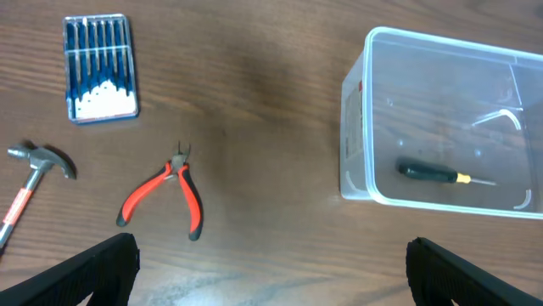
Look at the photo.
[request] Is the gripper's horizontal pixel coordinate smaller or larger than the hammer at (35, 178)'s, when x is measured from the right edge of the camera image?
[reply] smaller
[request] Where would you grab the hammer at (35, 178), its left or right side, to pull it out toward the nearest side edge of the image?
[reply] left
